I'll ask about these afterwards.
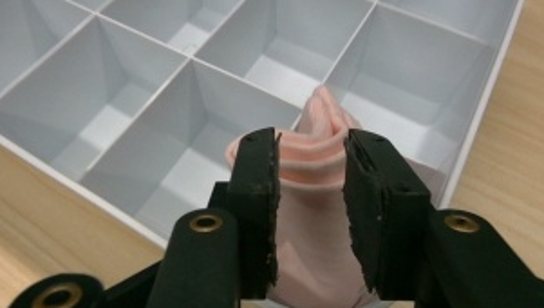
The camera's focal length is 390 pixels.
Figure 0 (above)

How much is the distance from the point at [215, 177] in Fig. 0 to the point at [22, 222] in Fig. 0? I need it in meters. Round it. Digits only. 0.10
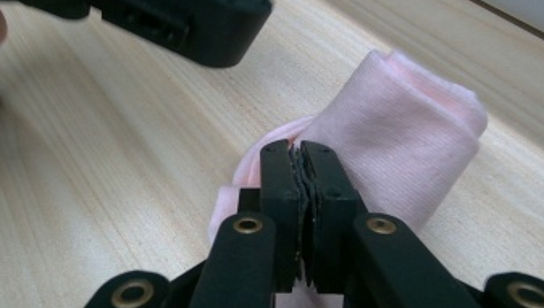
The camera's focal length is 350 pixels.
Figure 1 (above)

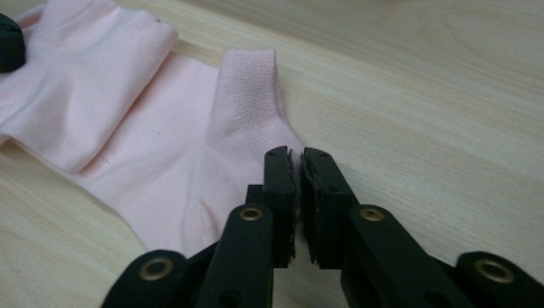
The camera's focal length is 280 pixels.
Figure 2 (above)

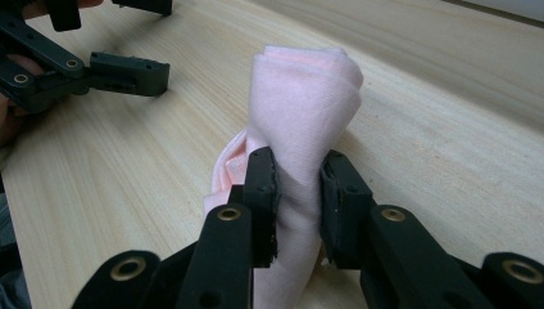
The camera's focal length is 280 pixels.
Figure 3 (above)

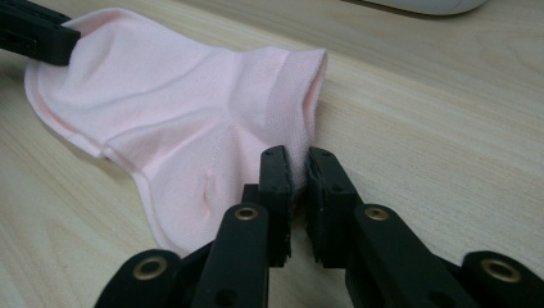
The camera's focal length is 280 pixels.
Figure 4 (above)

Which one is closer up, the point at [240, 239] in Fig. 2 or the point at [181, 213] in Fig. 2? point at [240, 239] in Fig. 2
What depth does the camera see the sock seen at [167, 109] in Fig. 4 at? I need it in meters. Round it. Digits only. 0.13
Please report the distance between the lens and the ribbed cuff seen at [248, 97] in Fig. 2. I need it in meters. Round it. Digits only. 0.10
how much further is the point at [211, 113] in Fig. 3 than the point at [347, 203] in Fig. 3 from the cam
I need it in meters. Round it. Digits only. 0.09
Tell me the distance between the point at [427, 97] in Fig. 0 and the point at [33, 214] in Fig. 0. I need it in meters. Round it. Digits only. 0.23
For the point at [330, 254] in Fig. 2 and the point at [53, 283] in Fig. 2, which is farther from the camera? point at [53, 283] in Fig. 2
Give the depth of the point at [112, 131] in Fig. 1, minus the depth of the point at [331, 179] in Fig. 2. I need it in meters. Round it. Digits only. 0.08
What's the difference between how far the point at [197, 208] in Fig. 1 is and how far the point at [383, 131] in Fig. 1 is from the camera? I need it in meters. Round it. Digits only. 0.05
